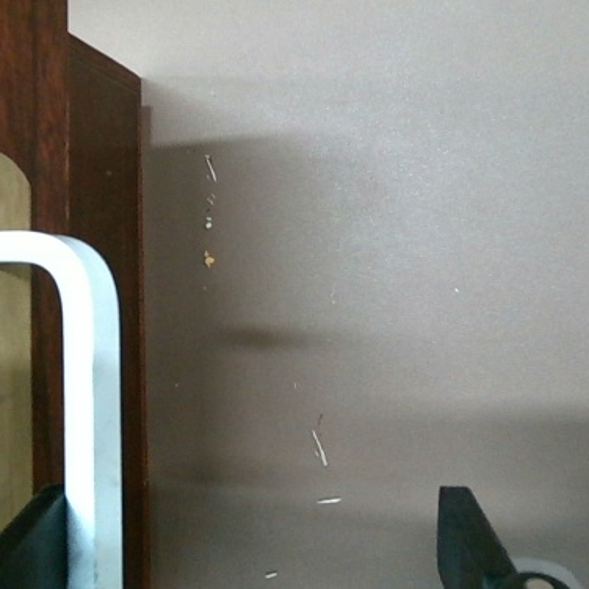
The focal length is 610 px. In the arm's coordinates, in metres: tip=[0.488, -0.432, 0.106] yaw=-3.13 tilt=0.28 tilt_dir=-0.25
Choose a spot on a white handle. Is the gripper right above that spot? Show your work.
White handle: pixel (91, 422)
Where the gripper would land: (346, 403)
Offset right in the picture ≈ -0.029 m
Offset up in the picture ≈ 0.028 m, ignoring height (the point only appears below the landing spot because of the viewpoint)
Picture right, in the arm's axes = (cos(yaw), sin(yaw)) = (cos(-3.13), sin(-3.13)) = (-1.000, -0.012)
Picture up, in the arm's axes = (-sin(yaw), cos(yaw)) = (0.012, -1.000)
Move = offset right × picture right + offset up × picture up = -0.029 × (-1.000, -0.012) + 0.028 × (0.012, -1.000) = (0.029, -0.028) m
Target = tip + move = (0.488, -0.432) + (0.029, -0.028) = (0.517, -0.460) m
Distance to move = √(0.029² + (-0.028)²) = 0.040 m
Lined up (within 0.02 m)? 0.040 ≥ 0.02, so no
